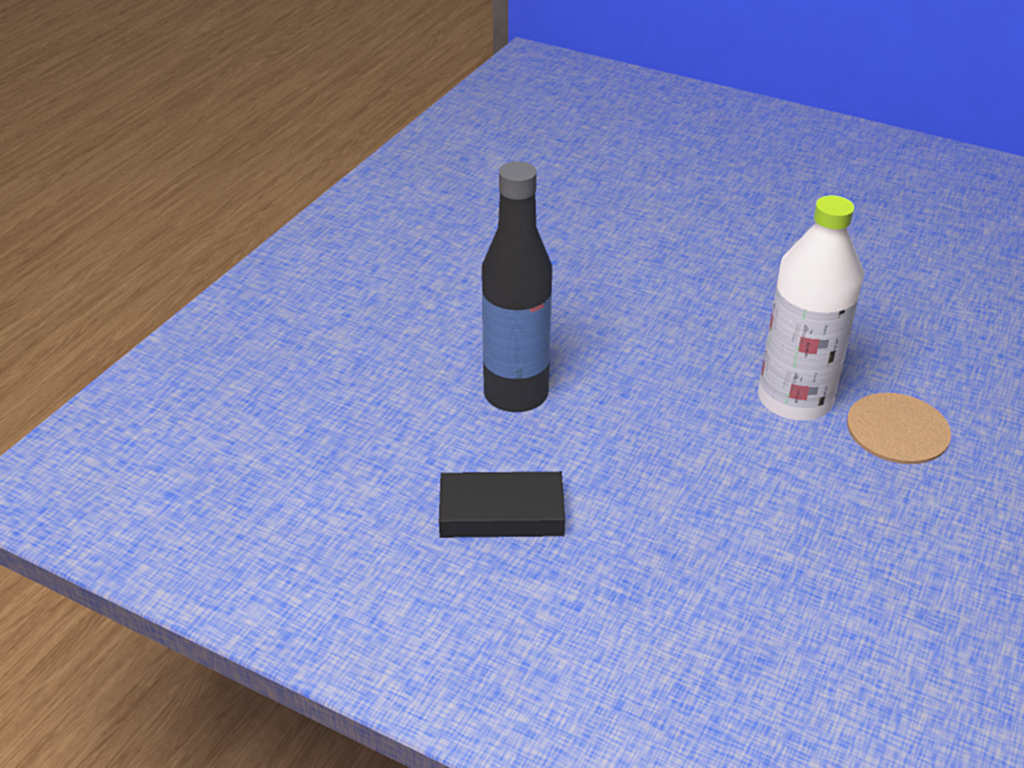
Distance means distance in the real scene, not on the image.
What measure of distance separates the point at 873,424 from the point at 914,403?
2.04 inches

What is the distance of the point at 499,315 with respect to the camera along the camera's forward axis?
1024 mm

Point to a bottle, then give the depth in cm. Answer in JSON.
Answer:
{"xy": [812, 316], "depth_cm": 100.9}

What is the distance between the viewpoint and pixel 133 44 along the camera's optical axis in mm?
3052

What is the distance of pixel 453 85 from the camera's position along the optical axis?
2.889 m

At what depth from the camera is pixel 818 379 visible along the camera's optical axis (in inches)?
41.46

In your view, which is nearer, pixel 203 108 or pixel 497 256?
pixel 497 256

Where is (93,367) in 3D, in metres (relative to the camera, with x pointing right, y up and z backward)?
(-0.722, 0.028, -2.092)

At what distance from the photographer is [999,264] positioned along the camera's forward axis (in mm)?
1269

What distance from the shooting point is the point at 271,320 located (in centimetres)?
119.2

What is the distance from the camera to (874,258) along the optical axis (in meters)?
1.276

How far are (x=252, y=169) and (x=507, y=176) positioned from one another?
1753 millimetres

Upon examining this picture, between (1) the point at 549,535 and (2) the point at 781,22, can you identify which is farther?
(2) the point at 781,22

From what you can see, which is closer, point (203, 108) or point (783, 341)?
point (783, 341)

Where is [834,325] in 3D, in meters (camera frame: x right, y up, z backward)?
(0.270, 0.049, -1.016)

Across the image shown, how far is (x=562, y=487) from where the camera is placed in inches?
38.99

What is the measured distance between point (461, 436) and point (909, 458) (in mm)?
387

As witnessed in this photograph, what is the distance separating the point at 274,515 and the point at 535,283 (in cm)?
28.7

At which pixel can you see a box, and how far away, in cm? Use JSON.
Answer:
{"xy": [501, 504], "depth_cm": 97.5}
